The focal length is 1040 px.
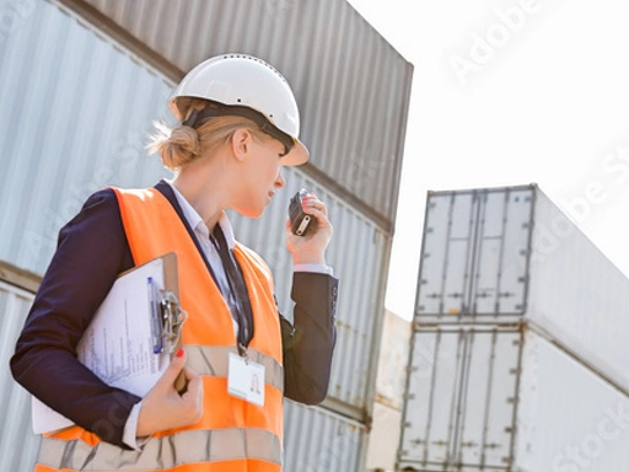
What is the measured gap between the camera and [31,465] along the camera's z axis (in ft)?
19.8

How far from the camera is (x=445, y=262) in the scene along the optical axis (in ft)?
47.6

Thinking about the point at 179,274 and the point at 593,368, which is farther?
the point at 593,368

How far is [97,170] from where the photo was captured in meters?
6.61

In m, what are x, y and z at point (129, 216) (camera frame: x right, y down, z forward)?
(-0.37, -0.04, 2.08)

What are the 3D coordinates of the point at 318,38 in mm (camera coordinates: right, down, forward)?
(38, -1753, 9238)

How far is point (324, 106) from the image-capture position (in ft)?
30.8

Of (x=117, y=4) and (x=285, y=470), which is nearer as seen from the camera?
(x=117, y=4)

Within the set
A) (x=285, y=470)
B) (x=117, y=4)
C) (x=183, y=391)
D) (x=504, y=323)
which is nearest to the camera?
(x=183, y=391)

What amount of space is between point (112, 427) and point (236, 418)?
0.94ft

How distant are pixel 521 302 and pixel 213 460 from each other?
12047 mm

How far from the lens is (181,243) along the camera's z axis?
214 centimetres

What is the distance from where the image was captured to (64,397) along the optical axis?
189cm

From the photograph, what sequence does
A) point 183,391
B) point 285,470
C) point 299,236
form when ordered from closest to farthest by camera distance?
point 183,391
point 299,236
point 285,470

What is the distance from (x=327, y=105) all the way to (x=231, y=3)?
1.69m

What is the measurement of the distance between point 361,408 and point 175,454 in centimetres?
775

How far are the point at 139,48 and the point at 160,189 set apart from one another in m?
4.97

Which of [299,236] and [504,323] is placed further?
[504,323]

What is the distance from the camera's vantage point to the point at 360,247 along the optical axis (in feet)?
32.3

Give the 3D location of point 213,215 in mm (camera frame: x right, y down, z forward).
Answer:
(-228, -46, 2337)

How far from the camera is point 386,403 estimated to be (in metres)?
22.4

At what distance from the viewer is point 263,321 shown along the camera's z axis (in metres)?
2.28

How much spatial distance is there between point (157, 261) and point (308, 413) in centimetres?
696
